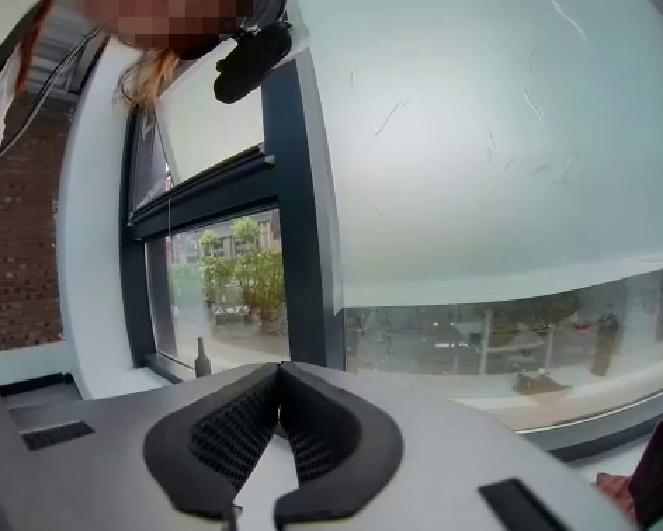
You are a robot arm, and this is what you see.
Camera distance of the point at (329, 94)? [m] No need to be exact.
About 0.43 metres

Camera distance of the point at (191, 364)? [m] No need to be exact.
About 0.70 metres

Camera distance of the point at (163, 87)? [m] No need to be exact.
About 0.67 metres

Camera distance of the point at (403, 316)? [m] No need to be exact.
About 0.43 metres

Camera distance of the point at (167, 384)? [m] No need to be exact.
About 0.63 metres

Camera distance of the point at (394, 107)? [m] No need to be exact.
About 0.39 metres

